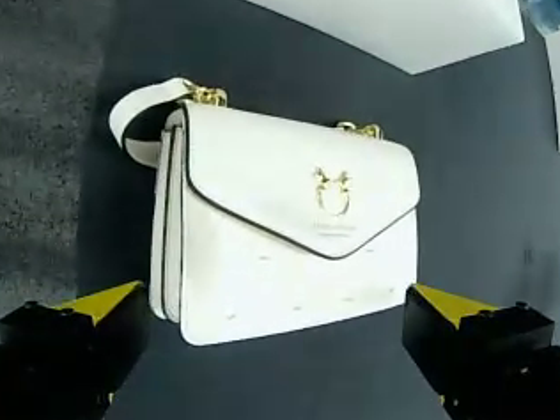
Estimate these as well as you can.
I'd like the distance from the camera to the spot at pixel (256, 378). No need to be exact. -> approx. 29 cm
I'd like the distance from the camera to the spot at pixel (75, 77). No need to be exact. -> approx. 22 cm
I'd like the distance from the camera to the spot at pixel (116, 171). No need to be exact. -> approx. 23 cm
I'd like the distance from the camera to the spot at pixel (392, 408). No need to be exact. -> approx. 38 cm
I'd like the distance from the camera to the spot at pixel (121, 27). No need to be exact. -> approx. 23 cm
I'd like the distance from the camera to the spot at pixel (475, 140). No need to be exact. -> approx. 46 cm
